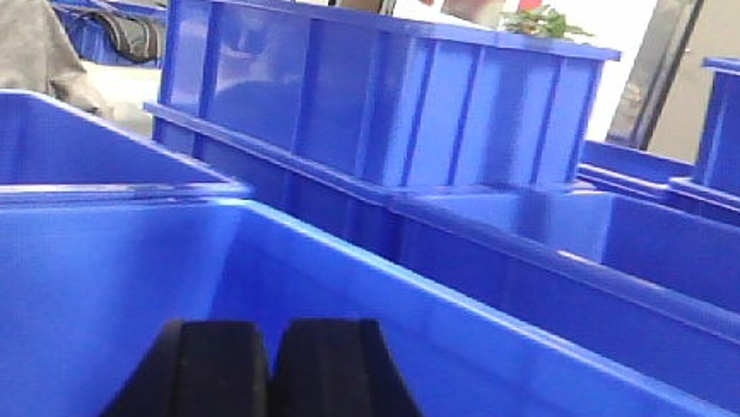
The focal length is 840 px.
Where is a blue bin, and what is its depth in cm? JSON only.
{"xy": [388, 101], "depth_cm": 77.0}
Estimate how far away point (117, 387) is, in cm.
58.1
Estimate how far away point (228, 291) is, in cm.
61.0
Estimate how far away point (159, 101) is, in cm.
109.8
